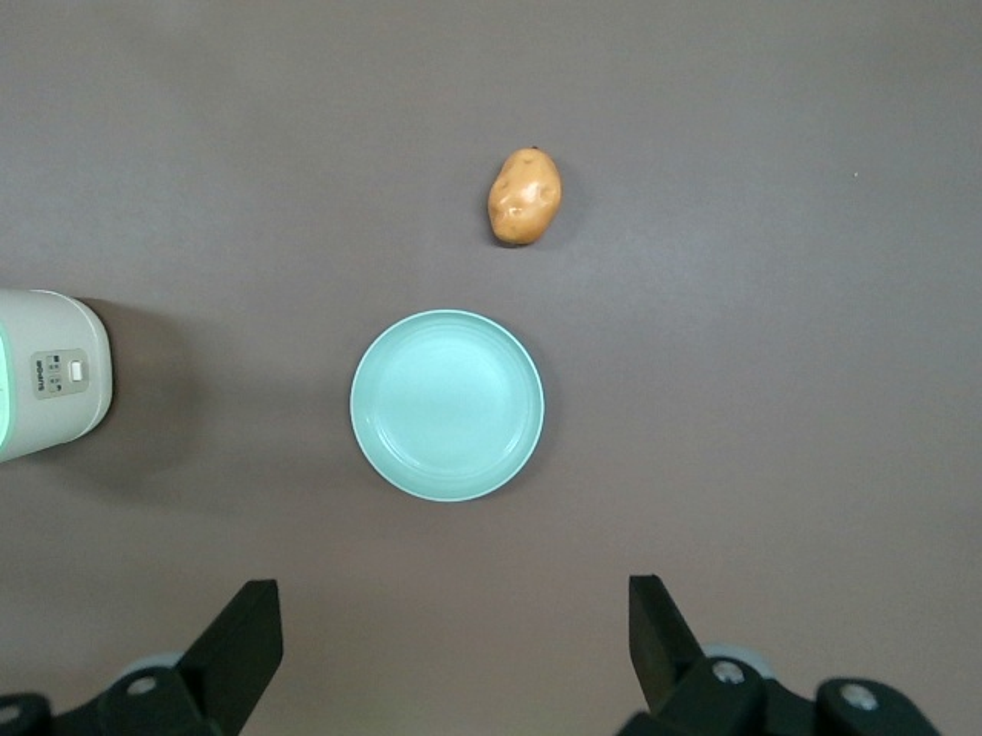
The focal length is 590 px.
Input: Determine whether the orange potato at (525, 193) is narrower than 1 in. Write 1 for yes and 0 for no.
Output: 0
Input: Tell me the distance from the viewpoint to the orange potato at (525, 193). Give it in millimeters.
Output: 547 mm
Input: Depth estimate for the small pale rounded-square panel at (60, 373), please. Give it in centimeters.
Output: 54.1 cm
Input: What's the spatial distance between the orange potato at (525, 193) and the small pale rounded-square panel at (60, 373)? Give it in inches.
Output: 18.1 in
